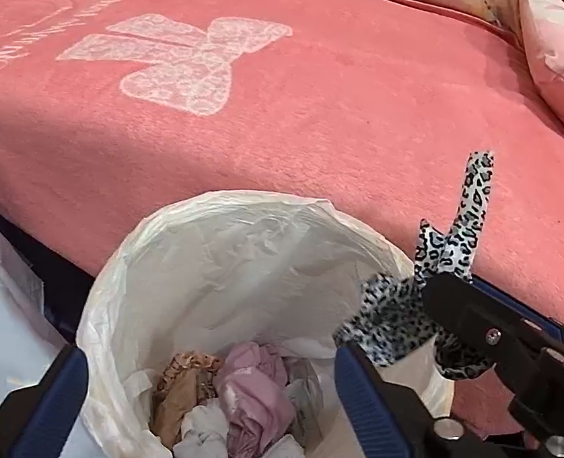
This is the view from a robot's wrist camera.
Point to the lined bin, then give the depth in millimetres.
258,283, 382mm
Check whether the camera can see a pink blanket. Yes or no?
Yes.
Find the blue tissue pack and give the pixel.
Blue tissue pack not visible.
